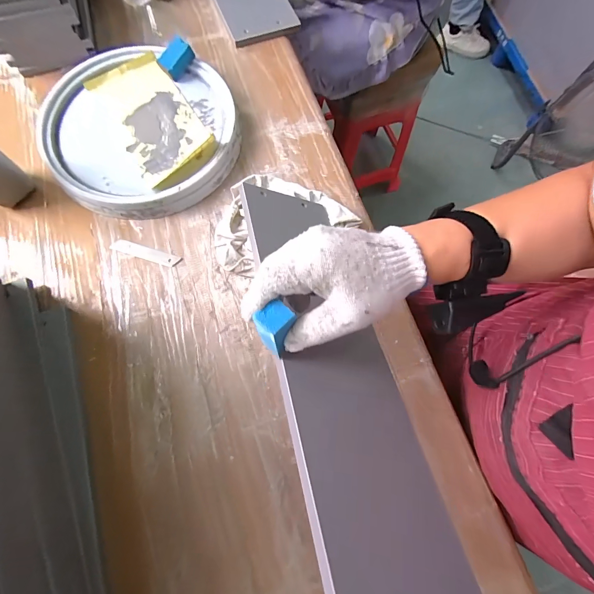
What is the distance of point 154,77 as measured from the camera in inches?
20.40

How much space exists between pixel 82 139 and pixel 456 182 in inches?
58.59

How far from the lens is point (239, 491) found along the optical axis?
388 millimetres

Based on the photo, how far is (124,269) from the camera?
0.458m

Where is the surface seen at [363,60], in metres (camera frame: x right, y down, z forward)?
(0.159, -0.561, 0.749)

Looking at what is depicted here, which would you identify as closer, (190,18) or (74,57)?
(74,57)

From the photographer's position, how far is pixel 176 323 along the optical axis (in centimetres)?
43.6

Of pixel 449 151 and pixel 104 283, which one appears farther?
pixel 449 151

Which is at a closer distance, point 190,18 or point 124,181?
point 124,181

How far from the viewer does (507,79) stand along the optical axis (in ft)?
5.461

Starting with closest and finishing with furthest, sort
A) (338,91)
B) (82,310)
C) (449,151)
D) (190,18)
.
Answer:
(82,310) < (190,18) < (338,91) < (449,151)

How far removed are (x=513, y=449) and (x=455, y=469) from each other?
0.108m

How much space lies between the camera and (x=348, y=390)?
292 mm

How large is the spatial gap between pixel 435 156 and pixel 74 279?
5.215 feet

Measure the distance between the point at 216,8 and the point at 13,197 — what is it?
19.86 inches

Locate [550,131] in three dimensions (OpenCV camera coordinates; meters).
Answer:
(1.127, -0.733, 1.402)

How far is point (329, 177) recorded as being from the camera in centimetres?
50.5

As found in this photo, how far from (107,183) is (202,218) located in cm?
14.6

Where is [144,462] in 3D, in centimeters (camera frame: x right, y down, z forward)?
(-18.9, 20.4, 39.0)

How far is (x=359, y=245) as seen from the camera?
9.30 inches

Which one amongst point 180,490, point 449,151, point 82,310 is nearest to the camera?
point 180,490

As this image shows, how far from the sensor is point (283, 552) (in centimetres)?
37.0

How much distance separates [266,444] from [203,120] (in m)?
0.496
